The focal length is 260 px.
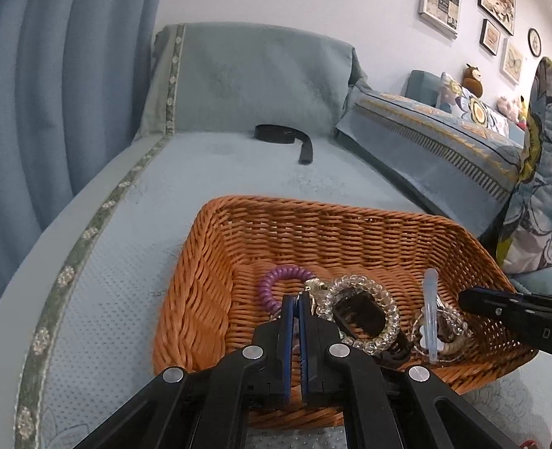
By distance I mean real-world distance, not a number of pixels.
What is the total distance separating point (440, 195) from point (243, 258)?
17.19 inches

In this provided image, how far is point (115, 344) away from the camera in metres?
0.156

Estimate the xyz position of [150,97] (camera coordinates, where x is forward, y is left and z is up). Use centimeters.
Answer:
(74.9, 45.6, 45.5)

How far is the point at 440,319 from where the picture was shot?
175mm

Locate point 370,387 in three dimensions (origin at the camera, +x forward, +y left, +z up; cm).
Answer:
(5.7, -2.6, -4.5)

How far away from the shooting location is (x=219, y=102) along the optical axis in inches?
31.99

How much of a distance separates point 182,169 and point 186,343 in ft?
1.411

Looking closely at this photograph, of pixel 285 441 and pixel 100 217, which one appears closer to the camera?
pixel 285 441

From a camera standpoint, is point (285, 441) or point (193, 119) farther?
point (193, 119)

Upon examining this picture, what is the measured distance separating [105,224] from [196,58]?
0.747 metres

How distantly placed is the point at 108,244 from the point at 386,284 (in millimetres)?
314

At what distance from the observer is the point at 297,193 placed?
0.420 metres

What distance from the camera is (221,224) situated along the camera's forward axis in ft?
0.730

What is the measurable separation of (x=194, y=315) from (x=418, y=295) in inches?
8.13

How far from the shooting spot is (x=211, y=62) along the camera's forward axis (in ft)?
2.483

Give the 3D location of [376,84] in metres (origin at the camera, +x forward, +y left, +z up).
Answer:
(1.052, -0.481, 0.705)

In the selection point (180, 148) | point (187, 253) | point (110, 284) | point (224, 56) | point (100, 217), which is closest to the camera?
point (187, 253)

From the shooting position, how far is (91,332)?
0.158 meters

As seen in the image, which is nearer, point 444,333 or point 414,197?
point 444,333

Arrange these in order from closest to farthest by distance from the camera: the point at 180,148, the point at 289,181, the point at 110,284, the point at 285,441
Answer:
the point at 285,441 → the point at 110,284 → the point at 289,181 → the point at 180,148

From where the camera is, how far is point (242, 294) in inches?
8.11

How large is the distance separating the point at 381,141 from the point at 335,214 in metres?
0.561

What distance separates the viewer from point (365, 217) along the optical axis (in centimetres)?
24.2
